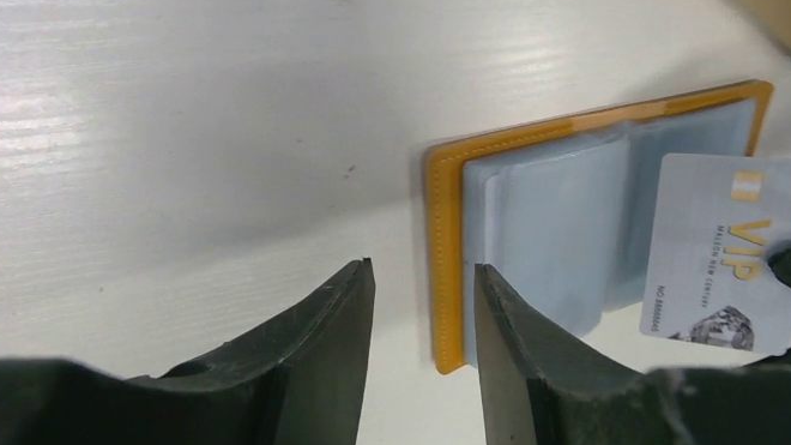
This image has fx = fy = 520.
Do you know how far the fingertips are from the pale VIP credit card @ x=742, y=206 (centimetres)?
11.1 cm.
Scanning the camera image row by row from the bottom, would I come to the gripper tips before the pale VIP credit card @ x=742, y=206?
Yes.
